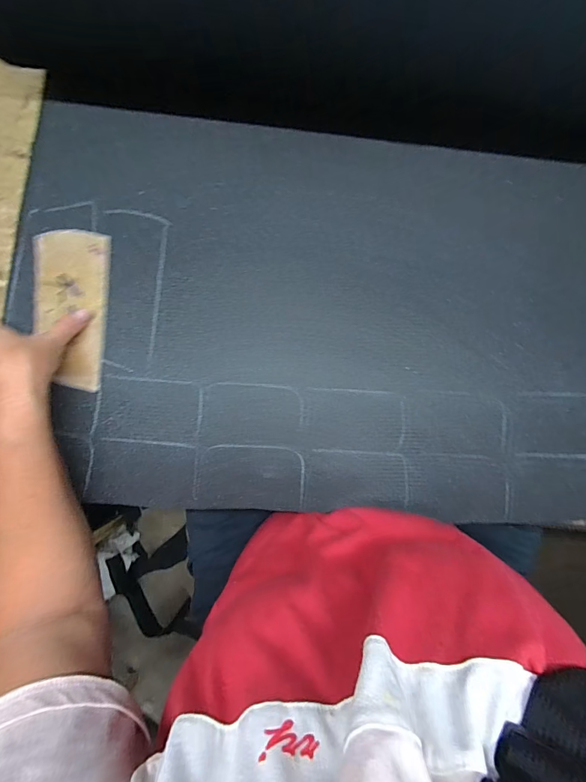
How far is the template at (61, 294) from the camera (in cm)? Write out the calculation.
Opposite edges: (73, 229), (64, 386)
Actual size ≈ 16.6 cm
Size in pixels = √((73 - 64)² + (386 - 229)²) = 157 px
Focal length ≈ 350 px
Depth = focal length · actual size / size in pixels = 350 · 16.6 / 157 = 37.0 cm
